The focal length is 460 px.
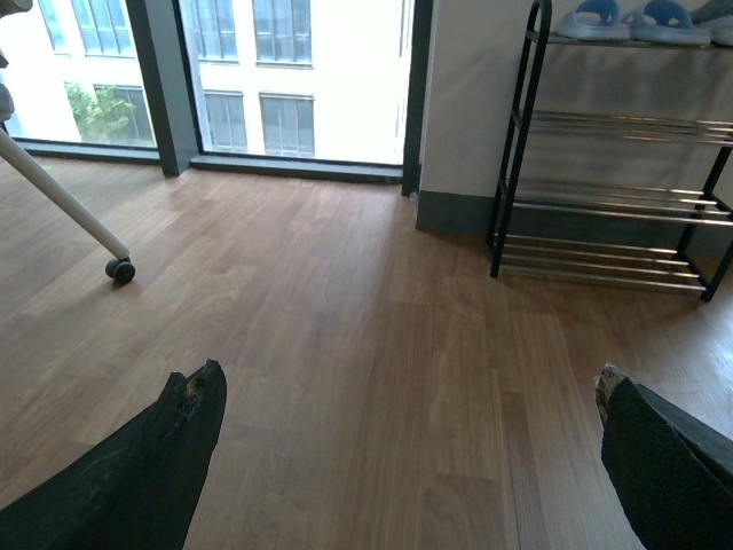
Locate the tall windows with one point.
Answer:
(299, 80)

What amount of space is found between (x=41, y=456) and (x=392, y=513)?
1.645 ft

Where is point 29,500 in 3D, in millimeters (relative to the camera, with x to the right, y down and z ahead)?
(-48, 31, 65)

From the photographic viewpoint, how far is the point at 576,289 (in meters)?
1.023

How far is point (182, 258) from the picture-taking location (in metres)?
1.125

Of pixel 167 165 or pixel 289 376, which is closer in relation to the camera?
pixel 289 376

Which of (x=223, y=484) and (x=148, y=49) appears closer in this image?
(x=223, y=484)

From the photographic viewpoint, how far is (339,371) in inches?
31.12

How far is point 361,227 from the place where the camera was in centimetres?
127.4

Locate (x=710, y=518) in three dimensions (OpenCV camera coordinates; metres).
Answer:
(0.053, 0.036, 0.069)

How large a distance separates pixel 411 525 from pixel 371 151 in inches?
55.41

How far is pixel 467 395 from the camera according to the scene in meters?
0.753

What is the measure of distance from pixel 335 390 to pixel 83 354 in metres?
0.471

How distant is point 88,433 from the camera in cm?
68.7

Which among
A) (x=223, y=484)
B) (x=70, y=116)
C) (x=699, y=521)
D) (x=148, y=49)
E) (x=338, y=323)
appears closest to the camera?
(x=699, y=521)

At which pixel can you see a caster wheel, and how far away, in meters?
[119, 270], 1.029 meters

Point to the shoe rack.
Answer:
(620, 126)

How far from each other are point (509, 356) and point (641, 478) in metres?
0.780

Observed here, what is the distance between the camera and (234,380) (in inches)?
30.64

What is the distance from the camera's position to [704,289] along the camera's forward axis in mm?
1015
